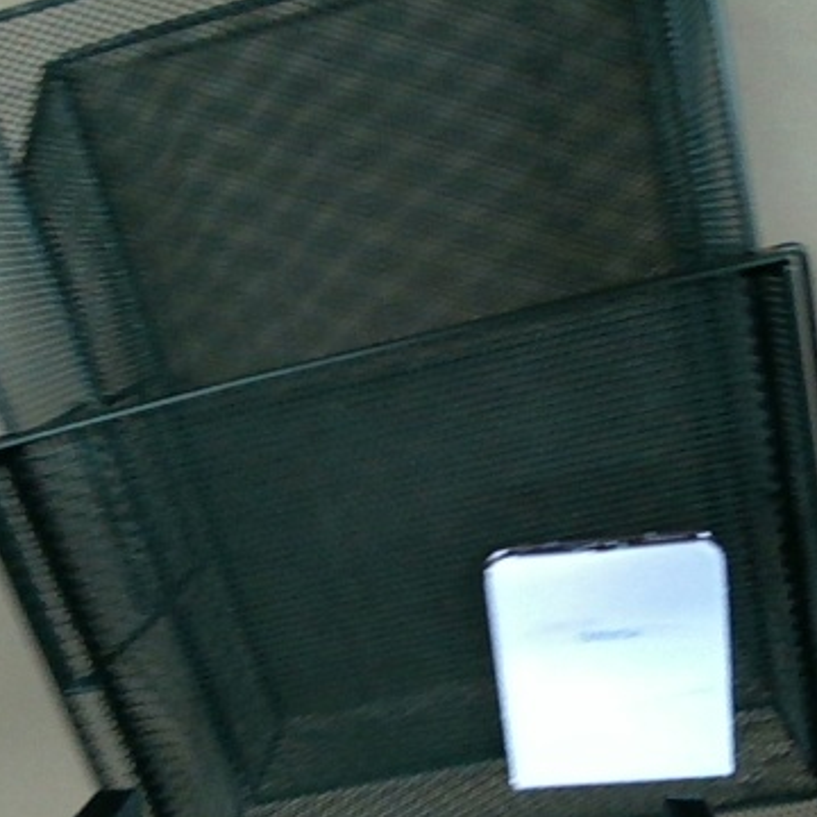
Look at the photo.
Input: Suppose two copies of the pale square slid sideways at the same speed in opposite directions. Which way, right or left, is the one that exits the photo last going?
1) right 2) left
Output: 2)
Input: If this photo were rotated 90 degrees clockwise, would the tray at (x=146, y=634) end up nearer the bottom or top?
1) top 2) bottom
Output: 1)
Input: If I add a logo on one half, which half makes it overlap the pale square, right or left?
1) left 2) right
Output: 2)
